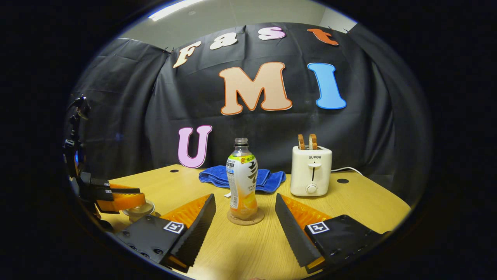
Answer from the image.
Not the length, the width: how wide is the bottle at pixel (242, 166)?

about 5.2cm

Looking at this photo, is the white toaster or the coaster farther from where the picture was taken?

the white toaster

Any idea how far the coaster at pixel (258, 217) is from the blue towel at pixel (212, 175)?

about 28.5cm

What is the distance between the camera and the blue towel?

about 46.4cm

